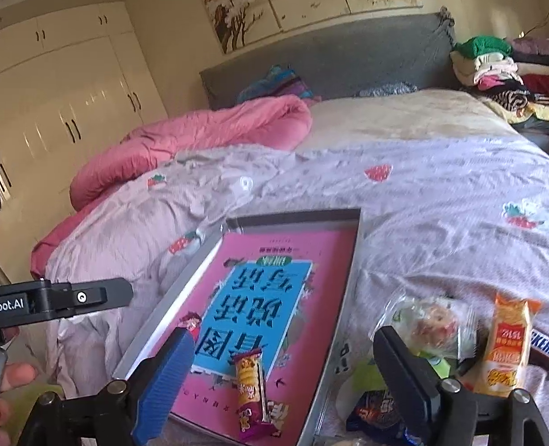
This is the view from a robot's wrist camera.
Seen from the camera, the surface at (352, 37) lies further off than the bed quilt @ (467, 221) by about 134 centimeters.
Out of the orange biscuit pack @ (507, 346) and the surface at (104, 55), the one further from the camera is the surface at (104, 55).
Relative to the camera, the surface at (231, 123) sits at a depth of 98 centimeters.
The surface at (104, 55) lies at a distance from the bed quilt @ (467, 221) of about 323 centimeters.
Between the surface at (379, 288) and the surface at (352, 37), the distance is 206 centimeters.
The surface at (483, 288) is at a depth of 20 centimeters.
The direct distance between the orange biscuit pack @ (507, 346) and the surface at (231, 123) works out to 103 centimeters.
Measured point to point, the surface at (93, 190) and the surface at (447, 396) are 100 centimeters apart.
